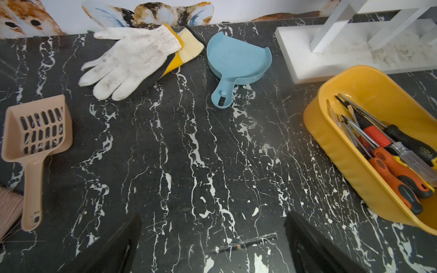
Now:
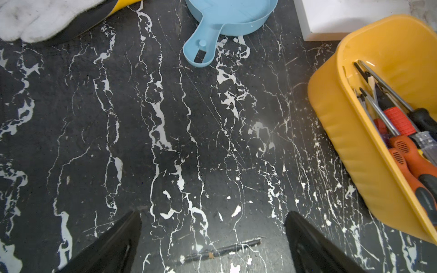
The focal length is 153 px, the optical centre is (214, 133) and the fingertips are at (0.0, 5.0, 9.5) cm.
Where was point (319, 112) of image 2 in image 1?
[315, 135]
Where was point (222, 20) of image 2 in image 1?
[234, 75]
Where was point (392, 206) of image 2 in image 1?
[383, 202]
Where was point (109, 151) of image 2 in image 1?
[161, 169]
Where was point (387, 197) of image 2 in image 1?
[378, 196]
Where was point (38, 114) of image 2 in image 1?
[115, 145]
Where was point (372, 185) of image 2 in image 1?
[364, 187]
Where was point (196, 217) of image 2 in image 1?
[225, 217]
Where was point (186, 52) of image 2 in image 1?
[213, 99]
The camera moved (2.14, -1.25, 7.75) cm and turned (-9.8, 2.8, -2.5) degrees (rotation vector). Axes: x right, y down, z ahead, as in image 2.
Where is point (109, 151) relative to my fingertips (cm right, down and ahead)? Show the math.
Same point in image 1: (161, 169)
Lens distortion: small
Without the rotation = (161, 169) rotated by (9.8, -2.8, 2.5) degrees = (153, 140)
Shift in x = 153 - 109 = 44 px
Pixels from centre = 153 - 214 = -61 px
Depth = (focal length · move right - pixels from centre · move ahead) / shift = (153 · 2.14 - (-61) · 7.75) / 44 = (327.42 - (-472.75)) / 44 = 800.17 / 44 = 18.2 cm
Right of the camera ≈ -12.6 cm
Down from the camera ≈ 2.0 cm
From the fingertips = (right, down, depth) - fingertips = (-12.6, 2.0, 18.2) - (0.0, 5.0, 9.5) = (-12.6, -3.0, 8.7) cm
Would closing now pinch that exact spot? no
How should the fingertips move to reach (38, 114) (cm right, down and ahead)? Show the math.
Same point in image 1: (115, 145)
Lens distortion: small
Without the rotation = (115, 145) rotated by (9.8, -2.8, 2.5) degrees = (104, 114)
Shift in x = 104 - 38 = 66 px
Pixels from centre = 104 - 214 = -110 px
Depth = (focal length · move right - pixels from centre · move ahead) / shift = (153 · 2.14 - (-110) · 7.75) / 66 = (327.42 - (-852.5)) / 66 = 1179.92 / 66 = 17.9 cm
Right of the camera ≈ -20.7 cm
Down from the camera ≈ -2.1 cm
From the fingertips = (right, down, depth) - fingertips = (-20.7, -2.1, 17.9) - (0.0, 5.0, 9.5) = (-20.7, -7.1, 8.4) cm
Would closing now pinch that exact spot? no
